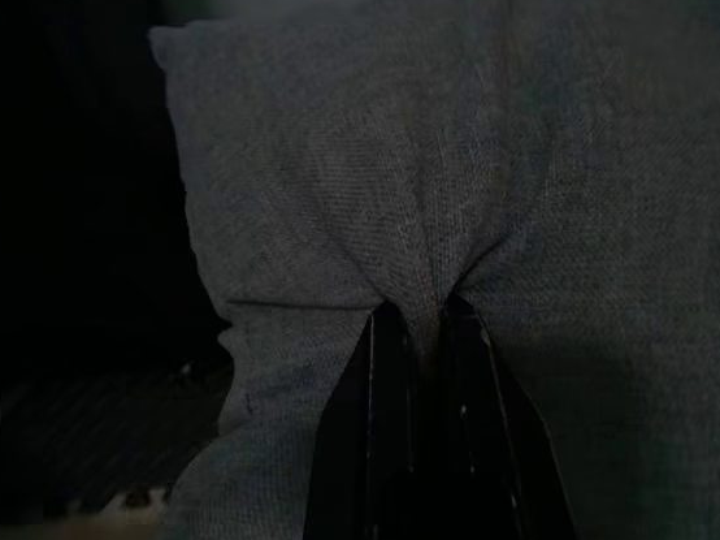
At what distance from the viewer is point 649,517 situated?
3.55 inches

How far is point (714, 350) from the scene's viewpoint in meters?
0.096

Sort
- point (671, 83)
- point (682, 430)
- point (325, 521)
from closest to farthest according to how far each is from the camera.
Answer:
point (325, 521) → point (682, 430) → point (671, 83)

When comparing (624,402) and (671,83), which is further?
(671,83)

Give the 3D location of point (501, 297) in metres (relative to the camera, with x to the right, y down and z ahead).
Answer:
(0.028, 0.005, 0.104)

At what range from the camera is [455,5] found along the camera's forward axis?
125mm

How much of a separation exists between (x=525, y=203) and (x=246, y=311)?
0.216ft

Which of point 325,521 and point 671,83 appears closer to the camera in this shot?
point 325,521

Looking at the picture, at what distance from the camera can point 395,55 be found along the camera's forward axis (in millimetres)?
117

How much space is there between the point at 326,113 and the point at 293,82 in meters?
0.018

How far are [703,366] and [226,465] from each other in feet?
0.301

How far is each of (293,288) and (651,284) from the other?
7.2cm

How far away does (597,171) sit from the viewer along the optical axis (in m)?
0.106

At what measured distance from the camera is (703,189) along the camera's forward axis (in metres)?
0.106

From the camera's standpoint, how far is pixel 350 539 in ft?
0.201

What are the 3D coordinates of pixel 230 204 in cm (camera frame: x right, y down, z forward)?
(-3.0, -1.5, 12.6)

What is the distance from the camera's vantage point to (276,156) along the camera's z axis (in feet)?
0.392

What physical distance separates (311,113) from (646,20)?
0.087m

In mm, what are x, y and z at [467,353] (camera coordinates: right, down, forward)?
(17, 13, 83)

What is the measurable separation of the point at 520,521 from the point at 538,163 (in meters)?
0.070

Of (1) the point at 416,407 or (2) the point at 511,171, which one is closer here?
(1) the point at 416,407

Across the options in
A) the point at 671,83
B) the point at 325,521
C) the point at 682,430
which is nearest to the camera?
the point at 325,521

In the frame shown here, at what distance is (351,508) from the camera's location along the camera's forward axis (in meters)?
0.065
